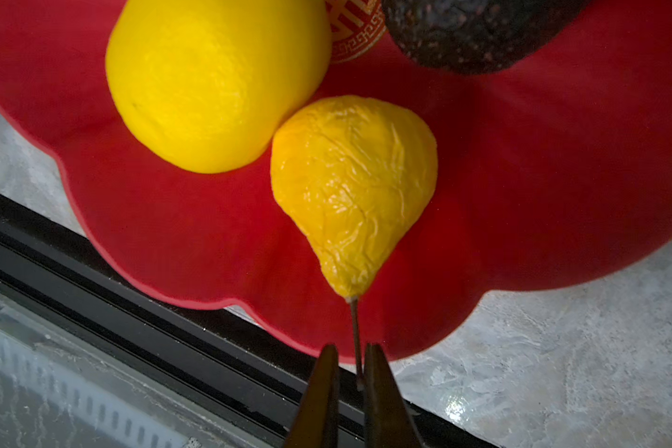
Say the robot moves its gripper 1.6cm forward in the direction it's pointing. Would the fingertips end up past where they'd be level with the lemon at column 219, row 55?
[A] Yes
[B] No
B
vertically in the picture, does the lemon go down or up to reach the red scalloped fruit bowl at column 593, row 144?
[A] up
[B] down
B
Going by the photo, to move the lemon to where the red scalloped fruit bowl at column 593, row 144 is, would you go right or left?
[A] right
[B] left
A
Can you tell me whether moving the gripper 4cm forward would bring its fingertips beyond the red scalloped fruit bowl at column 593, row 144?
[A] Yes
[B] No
A
